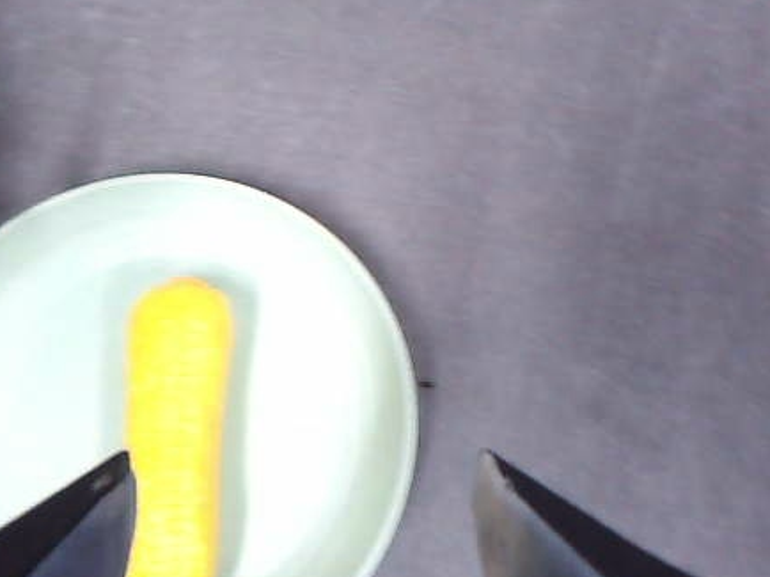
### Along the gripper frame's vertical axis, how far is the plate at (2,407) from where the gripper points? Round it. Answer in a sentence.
The gripper should go 3 in down.

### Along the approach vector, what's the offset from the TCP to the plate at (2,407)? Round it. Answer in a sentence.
I'd say 7 in.

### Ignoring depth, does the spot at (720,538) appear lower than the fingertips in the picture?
Yes.

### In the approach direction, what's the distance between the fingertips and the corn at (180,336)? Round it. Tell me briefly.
6 in or so.

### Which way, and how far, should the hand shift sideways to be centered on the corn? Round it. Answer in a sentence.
It comes to 2 in to the left.

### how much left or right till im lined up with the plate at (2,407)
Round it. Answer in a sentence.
That's 5 in to the left.

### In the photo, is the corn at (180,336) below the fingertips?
No.

